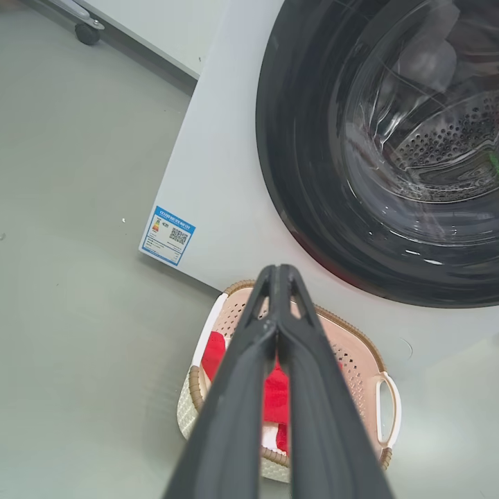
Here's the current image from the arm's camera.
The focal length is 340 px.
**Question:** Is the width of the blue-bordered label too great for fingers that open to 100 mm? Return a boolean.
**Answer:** False

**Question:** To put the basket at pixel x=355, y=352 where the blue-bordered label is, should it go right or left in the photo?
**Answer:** Left.

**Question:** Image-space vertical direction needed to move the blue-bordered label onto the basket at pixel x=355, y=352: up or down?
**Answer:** Down.

